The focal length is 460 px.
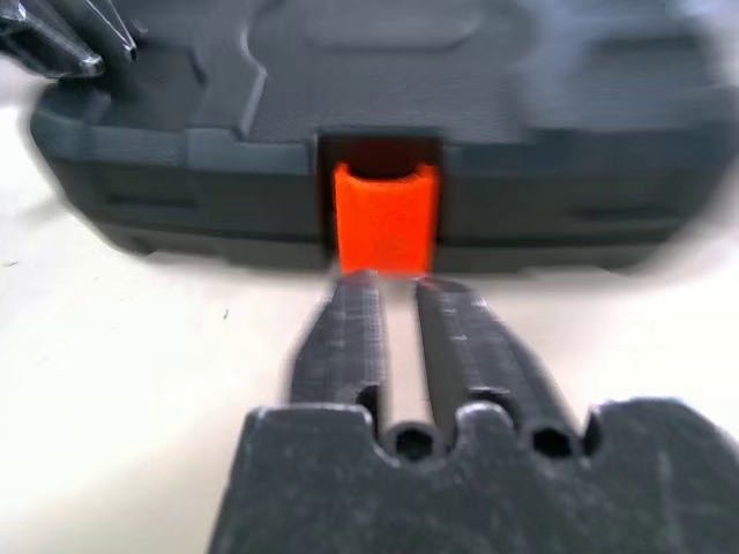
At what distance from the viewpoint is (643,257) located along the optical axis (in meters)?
0.154

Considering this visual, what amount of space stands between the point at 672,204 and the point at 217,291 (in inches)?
6.04

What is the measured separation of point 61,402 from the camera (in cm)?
14.8

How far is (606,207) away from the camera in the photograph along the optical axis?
13.6 centimetres

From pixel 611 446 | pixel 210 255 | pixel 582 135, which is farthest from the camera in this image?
pixel 210 255

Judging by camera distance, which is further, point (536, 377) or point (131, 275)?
point (131, 275)

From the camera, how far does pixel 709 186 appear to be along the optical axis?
13.1cm

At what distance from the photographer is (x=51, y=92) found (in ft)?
0.486

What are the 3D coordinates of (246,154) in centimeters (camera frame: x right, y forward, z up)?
(-3.3, 13.2, 3.6)

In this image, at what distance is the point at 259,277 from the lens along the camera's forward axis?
172 mm

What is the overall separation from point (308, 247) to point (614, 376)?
104 millimetres

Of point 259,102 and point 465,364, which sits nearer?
point 465,364

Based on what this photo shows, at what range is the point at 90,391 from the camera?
15.0 cm

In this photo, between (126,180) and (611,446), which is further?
(126,180)

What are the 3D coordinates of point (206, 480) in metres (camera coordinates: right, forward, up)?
(-0.046, 0.134, -0.060)

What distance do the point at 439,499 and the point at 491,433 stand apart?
1.2 cm

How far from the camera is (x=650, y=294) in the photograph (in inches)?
5.89

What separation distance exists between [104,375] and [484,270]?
0.134 m

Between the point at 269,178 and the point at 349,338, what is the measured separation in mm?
77

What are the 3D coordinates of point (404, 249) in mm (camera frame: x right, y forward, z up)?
(12, 131, 8)

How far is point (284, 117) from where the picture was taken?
13.4 centimetres

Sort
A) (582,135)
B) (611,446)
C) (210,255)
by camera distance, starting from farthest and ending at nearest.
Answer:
(210,255) → (582,135) → (611,446)

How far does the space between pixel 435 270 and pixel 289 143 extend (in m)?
0.063
